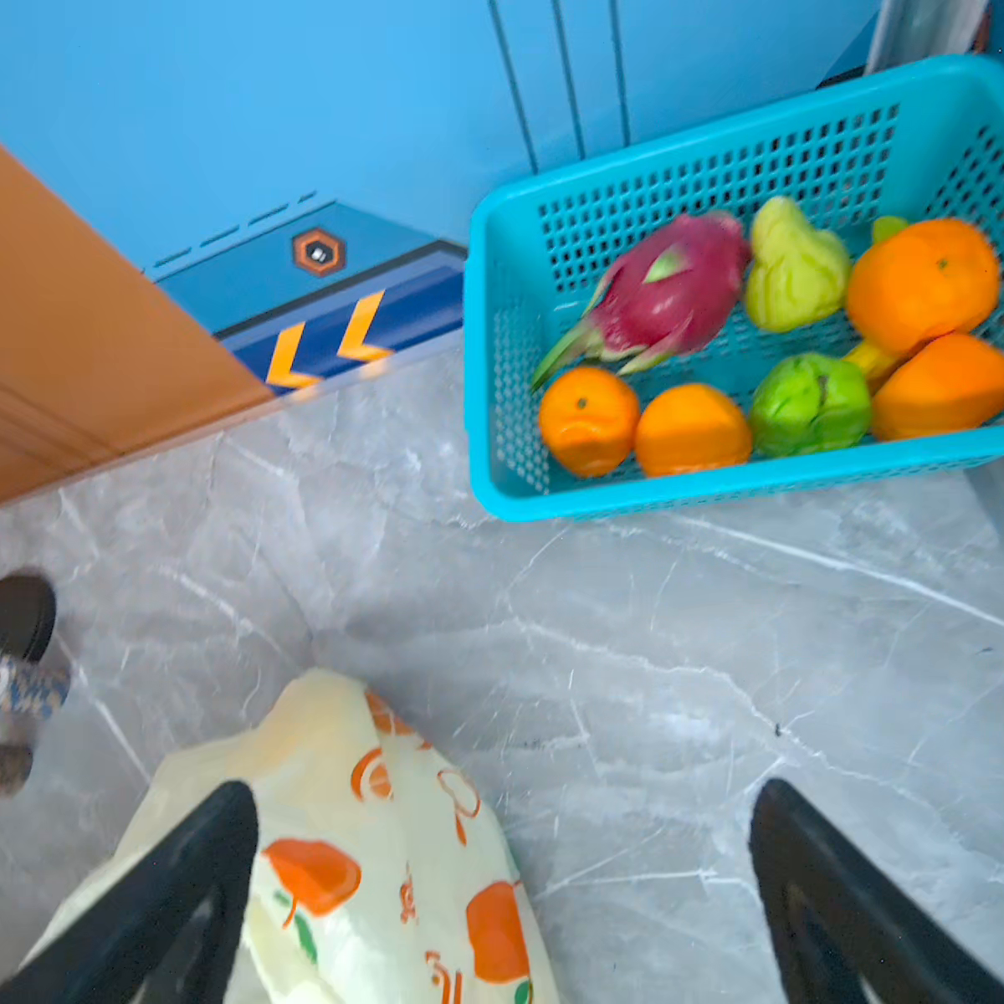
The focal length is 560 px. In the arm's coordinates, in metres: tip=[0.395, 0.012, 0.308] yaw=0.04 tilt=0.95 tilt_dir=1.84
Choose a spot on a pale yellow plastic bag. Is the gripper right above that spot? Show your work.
Pale yellow plastic bag: at (389, 911)
Going straight down, the gripper lands at: (638, 783)
Error right in the image: about -0.098 m
Error up in the image: about -0.044 m
Image right, in the arm's axes = (cos(yaw), sin(yaw)) = (cos(0.04), sin(0.04)) = (0.999, 0.040)
Image up, in the arm's axes = (-sin(yaw), cos(yaw)) = (-0.040, 0.999)
Move = error right * image right + error up * image up = -0.098 * (0.999, 0.040) + (-0.044) * (-0.040, 0.999) = (-0.096, -0.048) m
Goal = tip + move = (0.395, 0.012) + (-0.096, -0.048) = (0.299, -0.036) m
Distance to move = sqrt((-0.096)^2 + (-0.048)^2) = 0.107 m
Lined up (within 0.02 m)? 0.107 >= 0.02, so no
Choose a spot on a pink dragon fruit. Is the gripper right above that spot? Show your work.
Pink dragon fruit: at (668, 290)
Going straight down, the gripper lands at: (638, 783)
Error right in the image: about 0.058 m
Error up in the image: about 0.287 m
Image right, in the arm's axes = (cos(yaw), sin(yaw)) = (cos(0.04), sin(0.04)) = (0.999, 0.040)
Image up, in the arm's axes = (-sin(yaw), cos(yaw)) = (-0.040, 0.999)
Move = error right * image right + error up * image up = 0.058 * (0.999, 0.040) + 0.287 * (-0.040, 0.999) = (0.046, 0.289) m
Goal = tip + move = (0.395, 0.012) + (0.046, 0.289) = (0.441, 0.301) m
Distance to move = sqrt(0.046^2 + 0.289^2) = 0.293 m
Lined up (within 0.02 m)? 0.293 >= 0.02, so no
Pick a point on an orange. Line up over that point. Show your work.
Orange: at (590, 402)
Going straight down, the gripper lands at: (638, 783)
Error right in the image: about -0.005 m
Error up in the image: about 0.228 m
Image right, in the arm's axes = (cos(yaw), sin(yaw)) = (cos(0.04), sin(0.04)) = (0.999, 0.040)
Image up, in the arm's axes = (-sin(yaw), cos(yaw)) = (-0.040, 0.999)
Move = error right * image right + error up * image up = -0.005 * (0.999, 0.040) + 0.228 * (-0.040, 0.999) = (-0.014, 0.228) m
Goal = tip + move = (0.395, 0.012) + (-0.014, 0.228) = (0.381, 0.240) m
Distance to move = sqrt((-0.014)^2 + 0.228^2) = 0.228 m
Lined up before moving (within 0.02 m)? 0.228 >= 0.02, so no
